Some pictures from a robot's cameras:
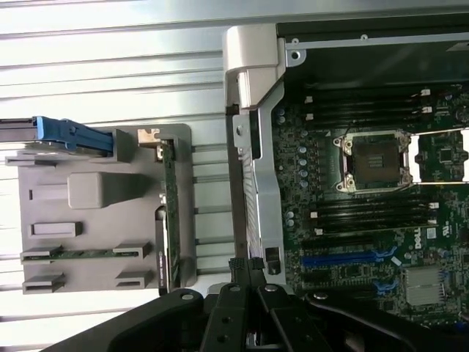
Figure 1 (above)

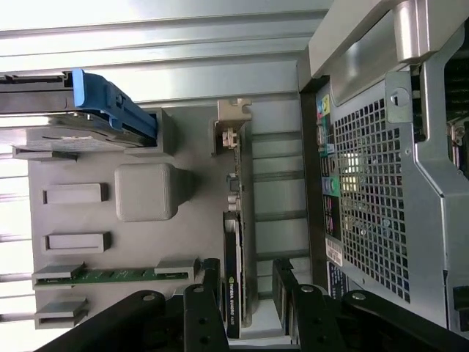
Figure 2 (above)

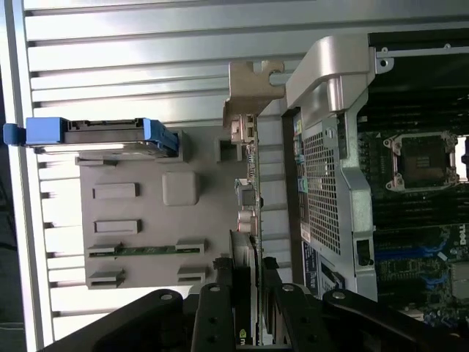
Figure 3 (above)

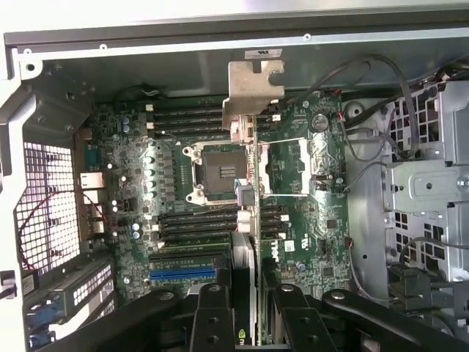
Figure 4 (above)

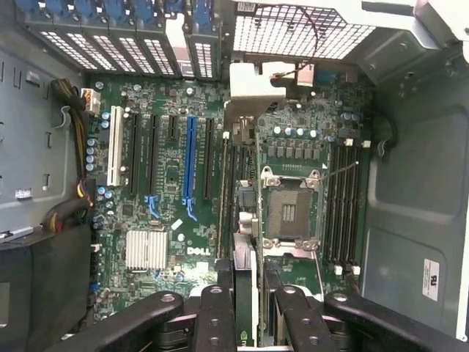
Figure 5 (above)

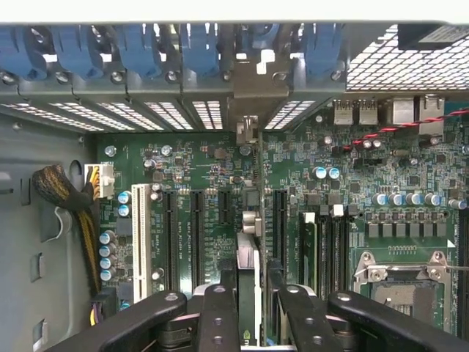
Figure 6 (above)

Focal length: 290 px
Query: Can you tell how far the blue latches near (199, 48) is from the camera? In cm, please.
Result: 9.3
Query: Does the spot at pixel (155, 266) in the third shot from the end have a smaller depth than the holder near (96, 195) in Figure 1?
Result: no
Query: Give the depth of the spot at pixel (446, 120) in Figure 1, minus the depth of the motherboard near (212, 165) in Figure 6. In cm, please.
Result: 14.1
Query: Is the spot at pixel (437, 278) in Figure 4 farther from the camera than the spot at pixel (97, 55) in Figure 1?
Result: no
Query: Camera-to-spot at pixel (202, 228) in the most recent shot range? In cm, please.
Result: 21.3
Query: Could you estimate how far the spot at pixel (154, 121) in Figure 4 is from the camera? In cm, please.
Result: 32.9
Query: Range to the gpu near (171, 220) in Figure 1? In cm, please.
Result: 30.0
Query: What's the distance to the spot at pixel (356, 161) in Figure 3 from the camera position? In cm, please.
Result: 23.5
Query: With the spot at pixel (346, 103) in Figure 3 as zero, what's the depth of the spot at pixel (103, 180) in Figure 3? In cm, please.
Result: 15.1
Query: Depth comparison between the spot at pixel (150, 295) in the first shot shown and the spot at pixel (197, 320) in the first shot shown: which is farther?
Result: spot at pixel (150, 295) in the first shot shown
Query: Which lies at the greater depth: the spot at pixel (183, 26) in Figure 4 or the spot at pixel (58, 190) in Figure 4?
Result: spot at pixel (58, 190) in Figure 4
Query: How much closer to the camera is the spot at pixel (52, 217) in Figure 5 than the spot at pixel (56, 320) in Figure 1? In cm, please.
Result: 12.0
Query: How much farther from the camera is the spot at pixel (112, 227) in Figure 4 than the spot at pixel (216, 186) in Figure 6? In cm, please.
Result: 12.2
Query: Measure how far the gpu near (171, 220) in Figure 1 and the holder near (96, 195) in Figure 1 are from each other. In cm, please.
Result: 9.2
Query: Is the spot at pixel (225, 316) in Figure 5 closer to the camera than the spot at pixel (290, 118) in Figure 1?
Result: yes
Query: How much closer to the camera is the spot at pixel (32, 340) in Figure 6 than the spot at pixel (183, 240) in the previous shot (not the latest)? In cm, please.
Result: 17.1
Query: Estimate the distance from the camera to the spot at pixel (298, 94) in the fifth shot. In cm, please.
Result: 32.8
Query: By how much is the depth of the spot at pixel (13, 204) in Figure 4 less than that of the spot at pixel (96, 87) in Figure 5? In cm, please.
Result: 12.4
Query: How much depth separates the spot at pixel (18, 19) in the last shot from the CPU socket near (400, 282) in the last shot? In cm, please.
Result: 15.2
